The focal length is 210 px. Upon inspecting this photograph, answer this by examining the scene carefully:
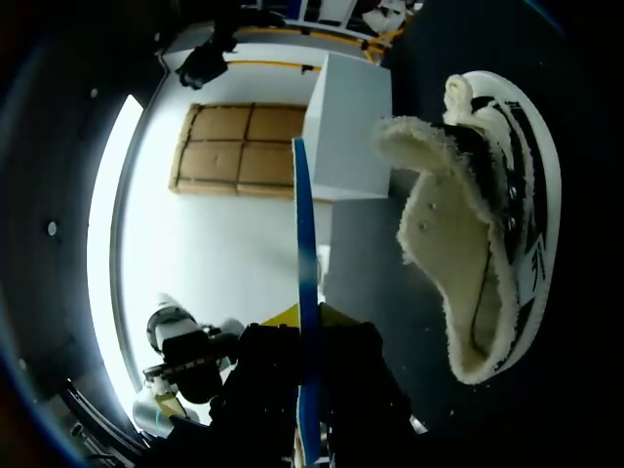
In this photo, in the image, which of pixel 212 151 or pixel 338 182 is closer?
pixel 338 182

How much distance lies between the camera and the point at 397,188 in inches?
12.90

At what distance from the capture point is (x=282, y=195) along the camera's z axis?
4.805 ft

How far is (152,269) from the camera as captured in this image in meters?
1.37

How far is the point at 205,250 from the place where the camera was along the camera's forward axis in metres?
1.46

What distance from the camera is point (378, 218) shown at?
0.39 m

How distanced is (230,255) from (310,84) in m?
1.70

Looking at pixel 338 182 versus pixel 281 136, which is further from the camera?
pixel 281 136

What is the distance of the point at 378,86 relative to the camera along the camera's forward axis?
324 millimetres

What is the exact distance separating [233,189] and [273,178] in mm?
304

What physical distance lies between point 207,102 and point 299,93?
34.93 inches

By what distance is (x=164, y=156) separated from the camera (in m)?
1.43

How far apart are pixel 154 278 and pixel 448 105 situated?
1980mm

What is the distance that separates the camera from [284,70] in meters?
1.59

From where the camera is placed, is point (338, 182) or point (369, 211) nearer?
point (338, 182)

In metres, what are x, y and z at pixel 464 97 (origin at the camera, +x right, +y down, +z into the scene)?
(0.106, -0.093, 0.090)

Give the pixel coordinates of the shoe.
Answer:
[487,223]

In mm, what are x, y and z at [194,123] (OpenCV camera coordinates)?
(-1000, -925, 1385)
